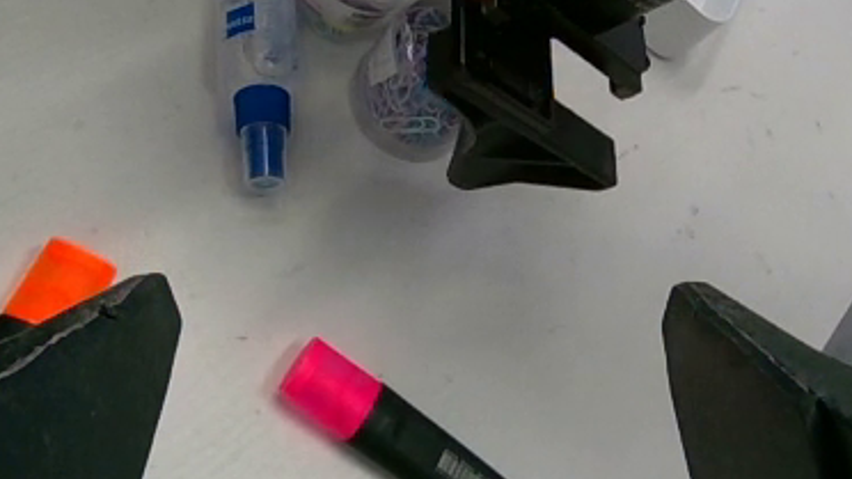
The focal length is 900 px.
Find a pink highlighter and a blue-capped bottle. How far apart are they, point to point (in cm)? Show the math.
Pink highlighter: pixel (324, 386), depth ≈ 33.4 cm
Blue-capped bottle: pixel (259, 8), depth ≈ 37.4 cm
Difference across the image ≈ 15.2 cm
Depth difference = 37.4 − 33.4 = 4.0 cm
Total distance = √(difference across the image² + depth difference²) = √(15.2² + 4.0²) = 15.7 cm
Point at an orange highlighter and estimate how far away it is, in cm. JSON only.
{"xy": [65, 276], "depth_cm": 30.6}
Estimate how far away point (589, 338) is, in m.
0.424
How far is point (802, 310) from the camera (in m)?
0.504
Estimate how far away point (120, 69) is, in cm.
36.4
